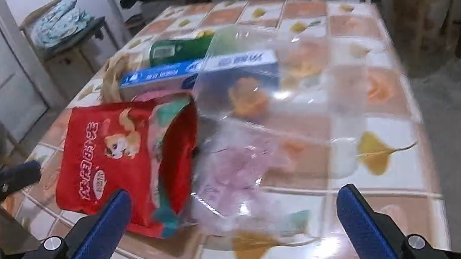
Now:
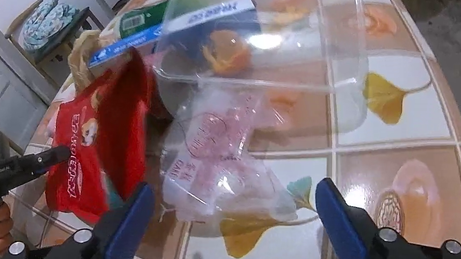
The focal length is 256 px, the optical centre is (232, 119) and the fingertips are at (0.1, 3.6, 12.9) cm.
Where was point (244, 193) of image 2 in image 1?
[256, 217]
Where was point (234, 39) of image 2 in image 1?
[257, 87]
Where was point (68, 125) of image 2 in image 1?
[82, 131]
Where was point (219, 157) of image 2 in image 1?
[239, 186]
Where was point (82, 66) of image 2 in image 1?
[114, 85]
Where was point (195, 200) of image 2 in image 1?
[218, 218]
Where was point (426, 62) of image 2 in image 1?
[415, 126]
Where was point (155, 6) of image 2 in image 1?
[185, 40]
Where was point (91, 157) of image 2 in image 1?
[120, 168]
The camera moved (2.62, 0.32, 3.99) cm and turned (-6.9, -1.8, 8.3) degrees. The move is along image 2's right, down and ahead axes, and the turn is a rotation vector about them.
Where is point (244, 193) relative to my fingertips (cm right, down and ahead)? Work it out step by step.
Same point in image 1: (256, 217)
Lens distortion: too large to triangulate
Depth ~ 14.4 cm
Right of the camera = (x - centre x) * depth / focal length = (244 - 232) * 14.4 / 256 = 0.7 cm
Down from the camera = (y - centre y) * depth / focal length = (193 - 119) * 14.4 / 256 = 4.2 cm
From the fingertips = (right, down, depth) - fingertips = (0.7, 4.2, 14.4) - (0.1, 3.6, 12.9) = (0.6, 0.6, 1.5) cm
Between the fingers? maybe
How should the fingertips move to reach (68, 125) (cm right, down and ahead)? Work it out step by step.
Same point in image 1: (82, 131)
Lens distortion: too large to triangulate
Depth ~ 24.3 cm
Right of the camera ~ -18.1 cm
Down from the camera ~ 0.7 cm
From the fingertips = (right, down, depth) - fingertips = (-18.1, 0.7, 24.3) - (0.1, 3.6, 12.9) = (-18.2, -2.9, 11.4) cm
Between the fingers? no
